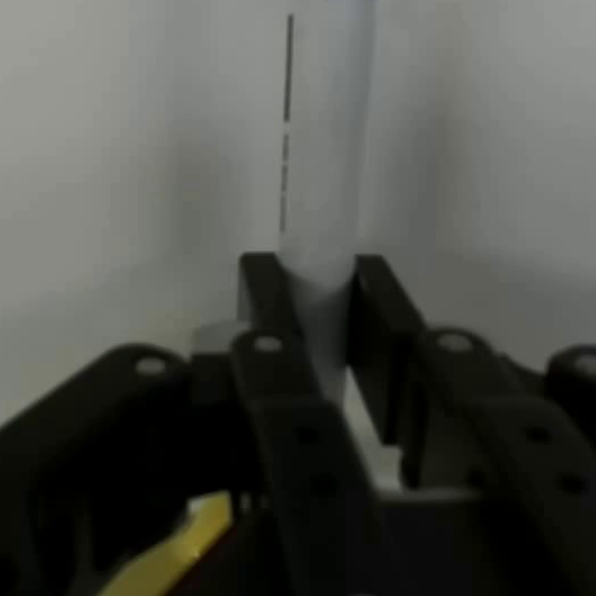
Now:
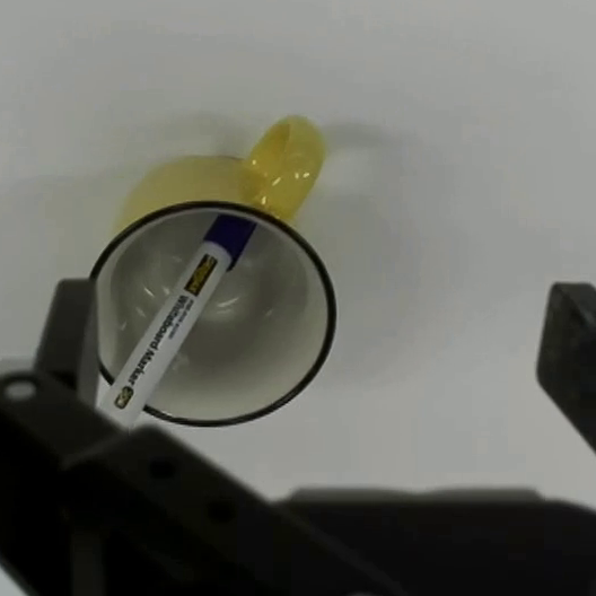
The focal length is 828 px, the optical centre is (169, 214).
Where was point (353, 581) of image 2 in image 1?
on the gripper
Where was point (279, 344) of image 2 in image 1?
out of view
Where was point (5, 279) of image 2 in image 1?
out of view
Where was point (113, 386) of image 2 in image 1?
moved
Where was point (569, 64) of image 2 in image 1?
out of view
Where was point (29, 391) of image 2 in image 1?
on the gripper
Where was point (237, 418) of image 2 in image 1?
out of view
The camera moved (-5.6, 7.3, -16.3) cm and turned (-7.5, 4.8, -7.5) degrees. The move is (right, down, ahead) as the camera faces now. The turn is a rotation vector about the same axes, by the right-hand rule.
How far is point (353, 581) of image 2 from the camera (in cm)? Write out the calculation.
Same point in image 1: it moves with the camera, so can't triangulate
Depth ≈ 7.3 cm
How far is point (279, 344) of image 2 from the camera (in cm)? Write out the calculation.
Same point in image 1: out of view, so can't triangulate
Depth ≈ 35.5 cm
